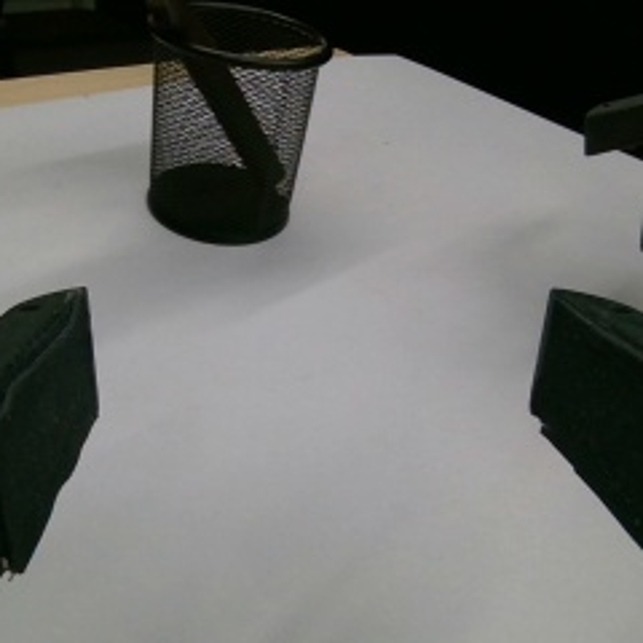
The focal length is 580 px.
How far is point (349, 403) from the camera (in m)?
0.242
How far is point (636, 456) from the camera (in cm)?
8.0
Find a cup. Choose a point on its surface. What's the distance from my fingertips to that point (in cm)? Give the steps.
Where the fingertips would meet: at (329, 331), depth ≈ 11.2 cm
Cup: at (237, 65), depth ≈ 24.9 cm
Ahead = object depth - fingertip depth = 24.9 - 11.2 = 13.7 cm
Right of the fingertips ≈ -2.7 cm
Down from the fingertips ≈ -11.2 cm
Distance = √(ahead² + right² + down²) = √(13.7² + (-2.7)² + (-11.2)²) = 17.9 cm
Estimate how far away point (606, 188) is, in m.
0.469
